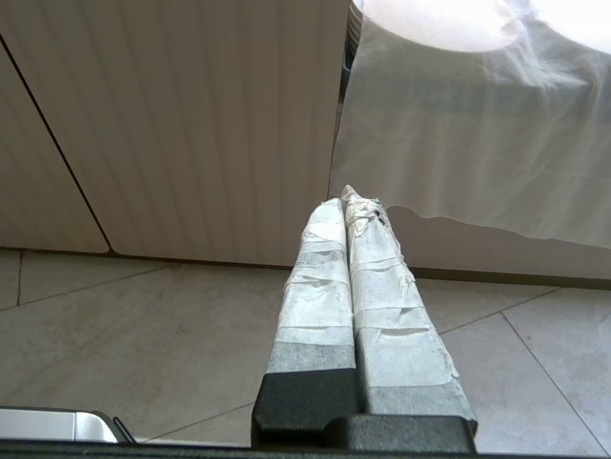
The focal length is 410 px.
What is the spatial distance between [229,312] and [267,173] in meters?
0.315

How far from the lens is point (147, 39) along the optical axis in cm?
48.6

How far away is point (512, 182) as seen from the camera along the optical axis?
2.080 feet

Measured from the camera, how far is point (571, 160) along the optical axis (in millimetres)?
595

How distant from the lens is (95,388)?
0.706 metres

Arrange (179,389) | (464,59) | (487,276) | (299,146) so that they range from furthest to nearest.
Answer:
(487,276)
(179,389)
(299,146)
(464,59)

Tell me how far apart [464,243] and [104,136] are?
25.22 inches

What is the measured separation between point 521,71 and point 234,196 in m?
0.456

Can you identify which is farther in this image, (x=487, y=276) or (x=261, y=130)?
(x=487, y=276)

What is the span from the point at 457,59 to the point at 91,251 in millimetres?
745

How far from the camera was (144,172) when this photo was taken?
655 millimetres

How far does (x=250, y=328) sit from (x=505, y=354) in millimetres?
492

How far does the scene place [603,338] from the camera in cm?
80.7

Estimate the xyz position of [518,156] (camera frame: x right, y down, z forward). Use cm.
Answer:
(31.6, -10.8, 59.6)

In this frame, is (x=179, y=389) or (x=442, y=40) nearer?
(x=442, y=40)

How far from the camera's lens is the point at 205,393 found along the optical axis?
706 mm

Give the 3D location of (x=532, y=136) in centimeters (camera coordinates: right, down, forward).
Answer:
(32.2, -13.1, 56.9)

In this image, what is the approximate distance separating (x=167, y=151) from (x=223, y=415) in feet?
1.441

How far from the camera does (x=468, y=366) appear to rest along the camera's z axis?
756 millimetres

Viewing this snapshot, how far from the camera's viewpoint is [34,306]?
80.0 cm

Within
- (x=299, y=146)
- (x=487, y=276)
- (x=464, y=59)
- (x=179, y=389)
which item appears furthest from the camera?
(x=487, y=276)

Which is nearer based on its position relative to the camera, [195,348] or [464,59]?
[464,59]

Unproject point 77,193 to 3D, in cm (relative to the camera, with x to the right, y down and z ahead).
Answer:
(-38.7, -6.1, 69.8)
